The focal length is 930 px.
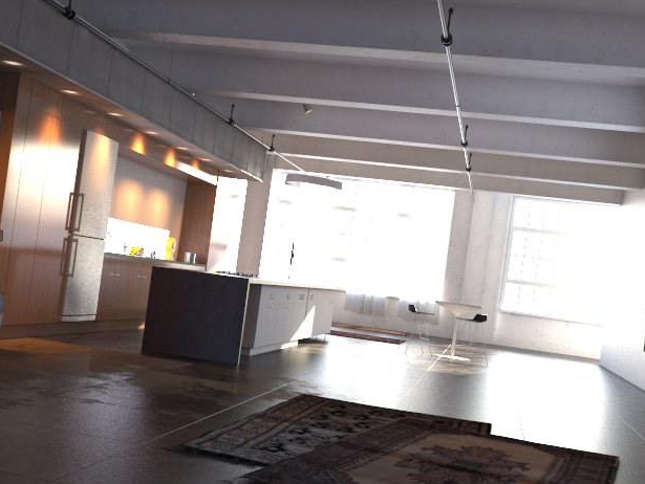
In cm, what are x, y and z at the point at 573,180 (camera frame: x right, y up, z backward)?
(467, 114, -1764)

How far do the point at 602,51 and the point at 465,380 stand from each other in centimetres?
468

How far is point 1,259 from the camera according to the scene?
9.26 metres

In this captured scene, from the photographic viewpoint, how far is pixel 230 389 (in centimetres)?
805

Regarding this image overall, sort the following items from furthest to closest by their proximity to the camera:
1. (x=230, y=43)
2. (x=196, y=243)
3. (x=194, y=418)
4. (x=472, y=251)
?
(x=472, y=251), (x=196, y=243), (x=230, y=43), (x=194, y=418)

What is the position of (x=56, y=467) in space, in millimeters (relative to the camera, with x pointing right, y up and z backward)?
(-1270, -1079, -4352)

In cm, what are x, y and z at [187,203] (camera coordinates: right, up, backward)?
(-237, 67, -1619)

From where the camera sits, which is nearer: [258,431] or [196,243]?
[258,431]

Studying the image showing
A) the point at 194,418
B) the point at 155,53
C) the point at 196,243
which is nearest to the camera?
the point at 194,418

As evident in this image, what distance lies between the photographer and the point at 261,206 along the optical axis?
2150 cm

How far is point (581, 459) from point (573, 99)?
6.47 metres

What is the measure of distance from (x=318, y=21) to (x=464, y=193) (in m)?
14.3

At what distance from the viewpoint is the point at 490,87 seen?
481 inches

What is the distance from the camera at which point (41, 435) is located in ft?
16.5

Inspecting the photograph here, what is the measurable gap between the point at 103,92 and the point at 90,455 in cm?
608

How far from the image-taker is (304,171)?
66.4ft

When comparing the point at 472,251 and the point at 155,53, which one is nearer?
the point at 155,53

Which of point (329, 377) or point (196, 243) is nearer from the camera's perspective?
point (329, 377)

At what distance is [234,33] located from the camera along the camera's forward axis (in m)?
9.85

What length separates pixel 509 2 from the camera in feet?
30.2

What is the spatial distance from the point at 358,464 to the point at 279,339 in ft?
24.4

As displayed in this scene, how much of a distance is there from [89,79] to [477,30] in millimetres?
4010

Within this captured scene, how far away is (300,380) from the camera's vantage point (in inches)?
372
